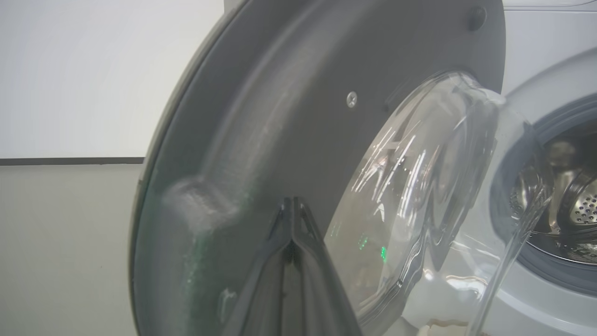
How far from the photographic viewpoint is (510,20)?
295 mm

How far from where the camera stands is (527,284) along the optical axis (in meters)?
0.390

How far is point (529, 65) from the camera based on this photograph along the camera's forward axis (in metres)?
0.298

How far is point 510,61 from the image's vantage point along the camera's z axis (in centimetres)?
30.6

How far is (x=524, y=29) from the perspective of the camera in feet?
0.955

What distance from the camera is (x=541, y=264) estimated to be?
0.373m

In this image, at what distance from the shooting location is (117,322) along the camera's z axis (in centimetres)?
53.8
